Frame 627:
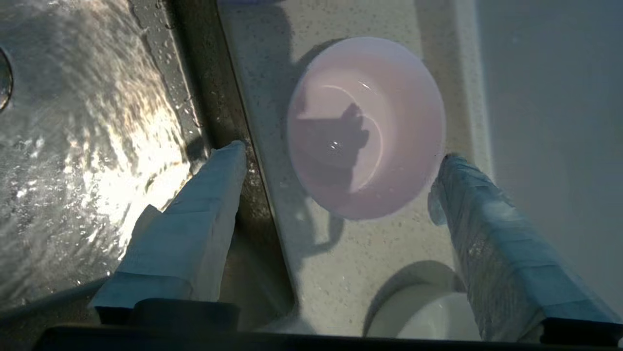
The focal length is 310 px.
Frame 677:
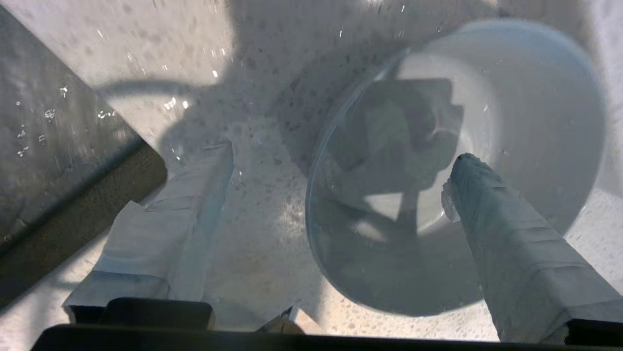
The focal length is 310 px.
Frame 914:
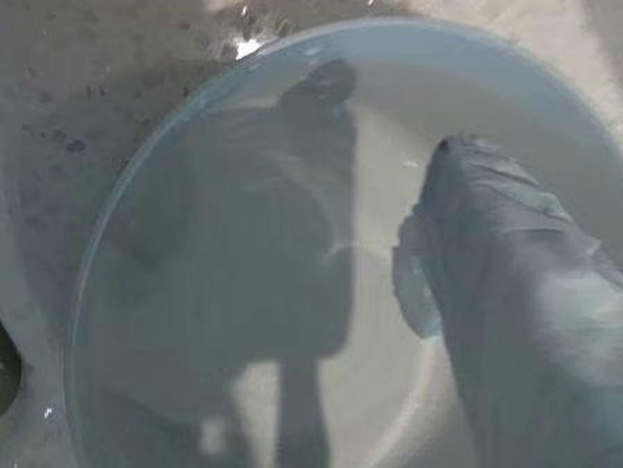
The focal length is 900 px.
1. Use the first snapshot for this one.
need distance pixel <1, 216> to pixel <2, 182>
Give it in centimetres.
3.8 cm
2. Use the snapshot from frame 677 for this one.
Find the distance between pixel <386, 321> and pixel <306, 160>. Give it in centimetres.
12.6 cm
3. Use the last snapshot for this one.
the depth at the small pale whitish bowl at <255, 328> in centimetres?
21.6 cm
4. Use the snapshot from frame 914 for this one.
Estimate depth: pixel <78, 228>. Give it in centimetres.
19.8 cm
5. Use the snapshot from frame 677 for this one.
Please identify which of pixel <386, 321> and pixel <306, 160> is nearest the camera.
pixel <306, 160>
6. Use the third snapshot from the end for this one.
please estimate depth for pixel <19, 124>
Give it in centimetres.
35.0 cm
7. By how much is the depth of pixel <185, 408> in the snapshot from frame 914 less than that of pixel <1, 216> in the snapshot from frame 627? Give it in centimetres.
13.1 cm
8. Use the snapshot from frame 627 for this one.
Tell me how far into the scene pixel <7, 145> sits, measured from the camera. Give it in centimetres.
35.0 cm
